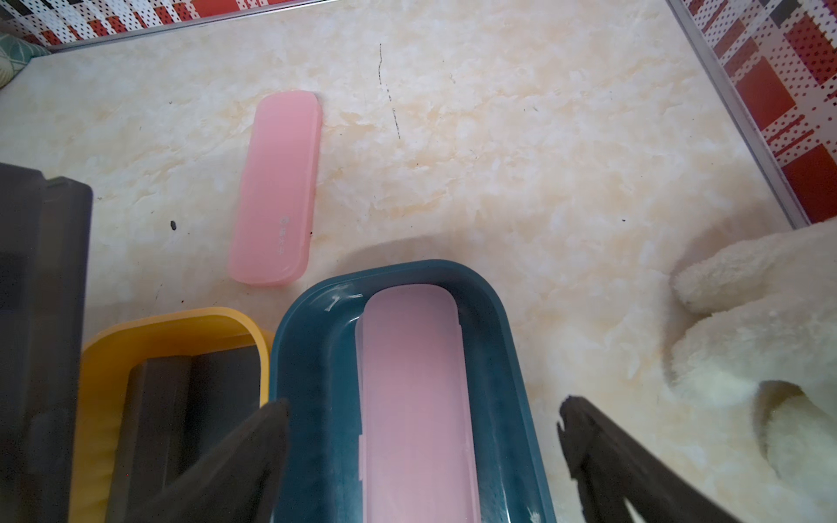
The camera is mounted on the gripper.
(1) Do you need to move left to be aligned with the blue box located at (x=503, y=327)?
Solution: no
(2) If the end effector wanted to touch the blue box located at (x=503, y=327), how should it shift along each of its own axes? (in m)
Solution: right 0.05, down 0.04, forward 0.10
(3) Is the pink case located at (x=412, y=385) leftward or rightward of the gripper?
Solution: left
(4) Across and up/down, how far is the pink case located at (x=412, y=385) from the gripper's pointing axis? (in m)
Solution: left 0.01, down 0.09
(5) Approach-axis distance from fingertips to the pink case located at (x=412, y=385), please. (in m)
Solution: 0.09
